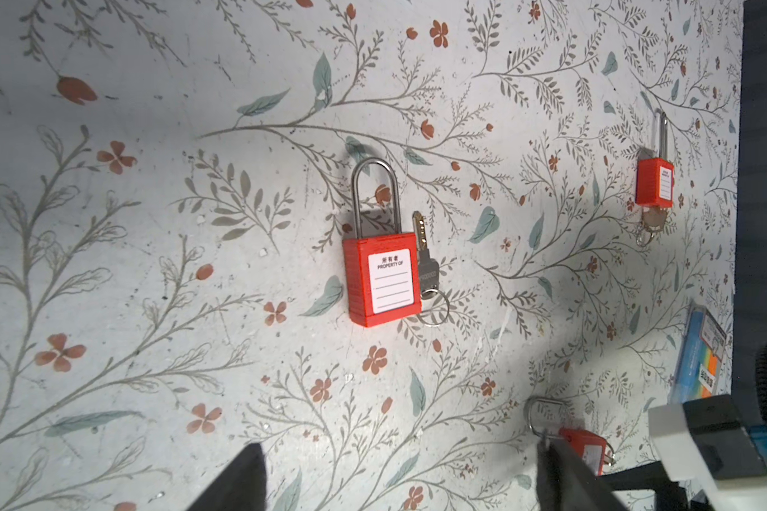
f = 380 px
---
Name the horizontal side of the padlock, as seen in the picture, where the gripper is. Right
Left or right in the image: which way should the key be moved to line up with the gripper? Left
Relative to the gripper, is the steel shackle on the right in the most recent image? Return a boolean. False
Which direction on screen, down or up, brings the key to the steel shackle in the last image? Up
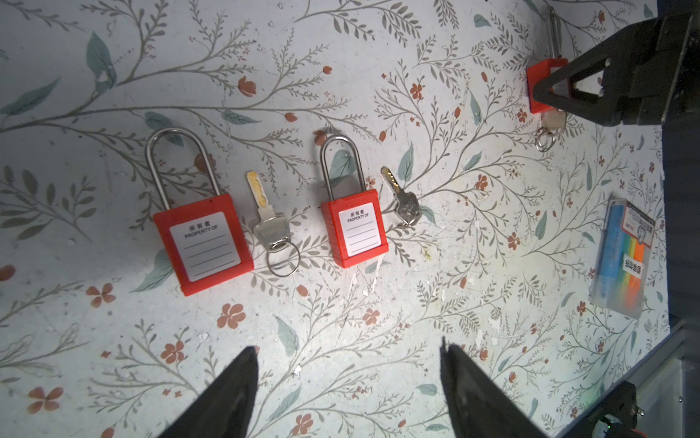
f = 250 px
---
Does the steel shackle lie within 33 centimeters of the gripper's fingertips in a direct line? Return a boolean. True
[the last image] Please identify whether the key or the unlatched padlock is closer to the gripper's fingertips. The unlatched padlock
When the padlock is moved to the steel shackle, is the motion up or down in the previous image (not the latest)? Up
